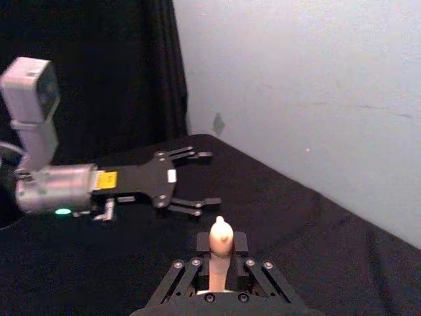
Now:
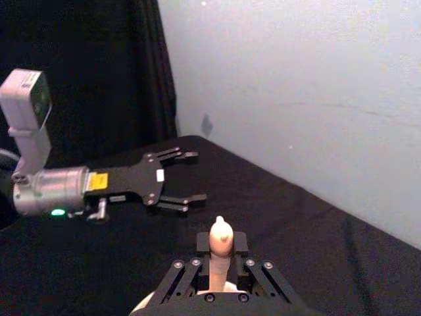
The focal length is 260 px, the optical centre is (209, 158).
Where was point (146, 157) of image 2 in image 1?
[157, 156]
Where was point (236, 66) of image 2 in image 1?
[251, 63]
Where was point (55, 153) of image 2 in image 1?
[62, 148]
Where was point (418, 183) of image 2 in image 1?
out of view
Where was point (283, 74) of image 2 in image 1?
[302, 71]
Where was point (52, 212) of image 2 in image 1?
[57, 212]
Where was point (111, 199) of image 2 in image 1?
[119, 199]
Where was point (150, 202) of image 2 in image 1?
[160, 204]
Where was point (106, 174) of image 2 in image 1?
[115, 173]
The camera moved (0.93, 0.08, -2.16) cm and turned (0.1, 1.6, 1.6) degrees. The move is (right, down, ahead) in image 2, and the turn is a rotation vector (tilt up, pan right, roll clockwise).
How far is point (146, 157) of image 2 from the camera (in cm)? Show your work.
Match in image 1: (157, 156)
Lens distortion: small
Without the rotation = (157, 156) rotated by (-0.1, -1.6, -1.6) degrees = (149, 158)
Disparity in x = 149 - 146 = 3 px, too small to triangulate
Depth ≈ 36.0 cm
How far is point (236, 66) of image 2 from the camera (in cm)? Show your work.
Match in image 1: (251, 63)
Lens distortion: small
Without the rotation = (251, 63) rotated by (-0.1, -1.6, -1.6) degrees = (241, 63)
Disparity in x = 241 - 236 = 5 px, too small to triangulate
Depth ≈ 59.1 cm
